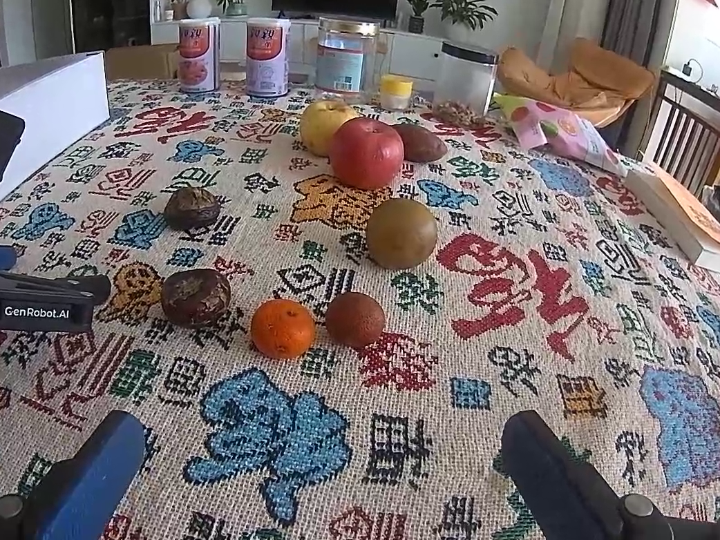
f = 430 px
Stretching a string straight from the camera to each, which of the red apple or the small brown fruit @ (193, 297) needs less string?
The small brown fruit.
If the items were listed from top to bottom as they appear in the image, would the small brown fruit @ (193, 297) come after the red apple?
Yes.
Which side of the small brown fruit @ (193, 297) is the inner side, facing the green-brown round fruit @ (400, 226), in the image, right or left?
Right.
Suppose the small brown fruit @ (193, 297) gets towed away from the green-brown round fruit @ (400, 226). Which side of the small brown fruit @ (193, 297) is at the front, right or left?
Left.
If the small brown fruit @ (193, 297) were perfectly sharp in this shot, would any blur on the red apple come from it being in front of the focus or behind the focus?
Behind the focus.
